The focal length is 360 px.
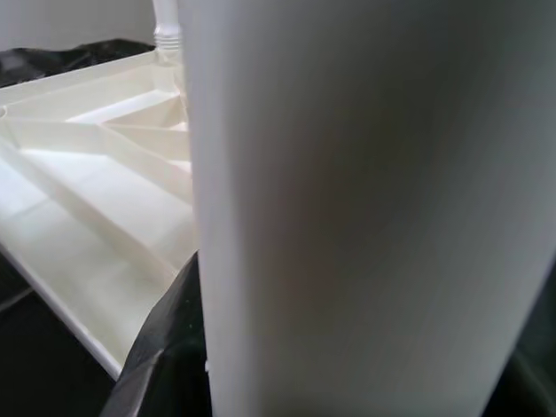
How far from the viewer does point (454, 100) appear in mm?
44

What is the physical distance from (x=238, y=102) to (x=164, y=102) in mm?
345

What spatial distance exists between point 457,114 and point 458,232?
0.017 m

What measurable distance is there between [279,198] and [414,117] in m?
0.021

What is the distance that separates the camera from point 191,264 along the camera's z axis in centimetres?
7.4

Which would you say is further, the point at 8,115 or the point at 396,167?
the point at 8,115

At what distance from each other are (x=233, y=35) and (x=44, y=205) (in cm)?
26.9

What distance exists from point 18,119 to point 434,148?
0.368 metres

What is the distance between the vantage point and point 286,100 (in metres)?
0.048

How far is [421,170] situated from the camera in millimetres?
48

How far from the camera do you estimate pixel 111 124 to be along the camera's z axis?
1.019 feet

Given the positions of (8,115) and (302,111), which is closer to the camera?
(302,111)

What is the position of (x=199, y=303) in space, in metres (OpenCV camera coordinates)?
(-0.014, 0.018, 0.066)

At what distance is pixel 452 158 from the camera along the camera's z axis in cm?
4.7

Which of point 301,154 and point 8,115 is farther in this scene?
point 8,115

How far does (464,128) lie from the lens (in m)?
0.046

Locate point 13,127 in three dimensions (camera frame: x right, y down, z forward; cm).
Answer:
(-23.3, -7.2, 31.1)

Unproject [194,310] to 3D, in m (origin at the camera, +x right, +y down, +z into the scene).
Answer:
(-0.015, 0.019, 0.065)

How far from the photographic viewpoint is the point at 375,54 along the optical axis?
0.044m

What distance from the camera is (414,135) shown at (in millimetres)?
46
